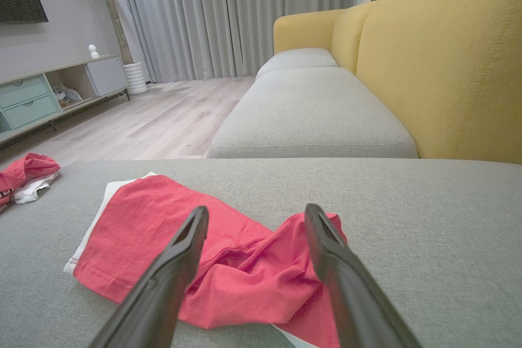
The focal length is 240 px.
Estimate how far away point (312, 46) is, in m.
2.50
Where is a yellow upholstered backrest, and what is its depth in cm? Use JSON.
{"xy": [459, 62], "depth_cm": 47.1}
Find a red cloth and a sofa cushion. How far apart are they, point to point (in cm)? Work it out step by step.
Red cloth: at (255, 285), depth: about 18.9 cm
Sofa cushion: at (307, 114), depth: about 69.3 cm
Difference across the image: about 34.2 cm
Depth difference = 69.3 - 18.9 = 50.4 cm
Distance = sqrt(difference across the image^2 + depth difference^2) = sqrt(34.2^2 + 50.4^2) = 60.9 cm
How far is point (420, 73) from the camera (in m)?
0.63
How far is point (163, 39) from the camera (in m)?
3.45
